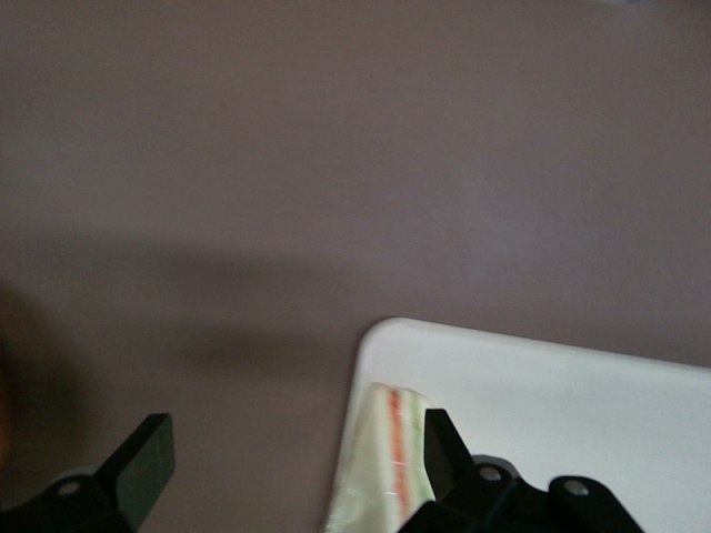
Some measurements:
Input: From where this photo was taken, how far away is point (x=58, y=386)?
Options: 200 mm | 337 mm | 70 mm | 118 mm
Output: 337 mm
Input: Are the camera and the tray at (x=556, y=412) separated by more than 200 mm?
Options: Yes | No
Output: Yes
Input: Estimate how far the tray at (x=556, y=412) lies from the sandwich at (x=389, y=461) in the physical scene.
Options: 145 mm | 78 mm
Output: 145 mm
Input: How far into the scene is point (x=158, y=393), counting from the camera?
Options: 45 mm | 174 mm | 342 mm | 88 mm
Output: 342 mm
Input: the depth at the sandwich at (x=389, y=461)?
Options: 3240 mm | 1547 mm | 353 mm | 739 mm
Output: 353 mm
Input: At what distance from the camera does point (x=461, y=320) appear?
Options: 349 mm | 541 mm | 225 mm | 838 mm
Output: 349 mm
